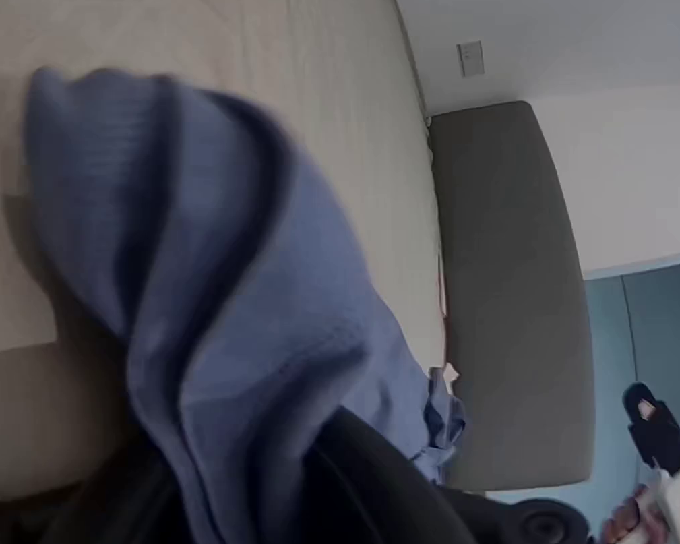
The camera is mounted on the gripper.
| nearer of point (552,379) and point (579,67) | Point (552,379) |
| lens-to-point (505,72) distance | 1.41 m |
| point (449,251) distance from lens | 1.36 m |
